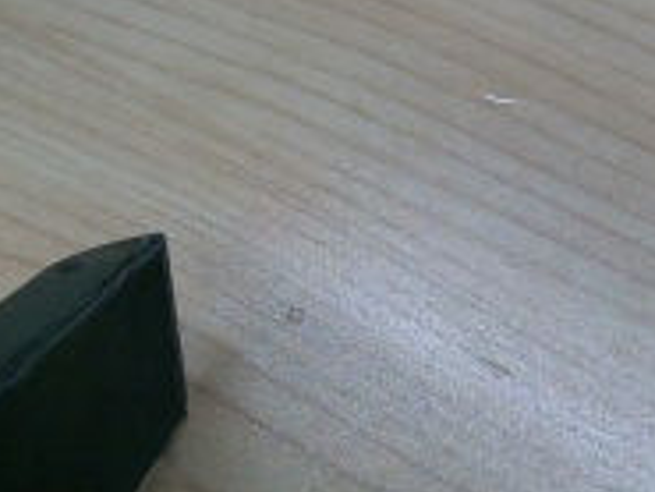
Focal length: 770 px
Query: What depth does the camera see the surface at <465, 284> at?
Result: 10.4 cm
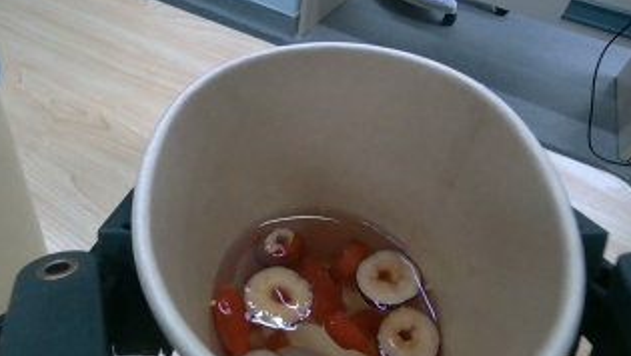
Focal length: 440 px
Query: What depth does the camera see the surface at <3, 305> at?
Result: 17.7 cm
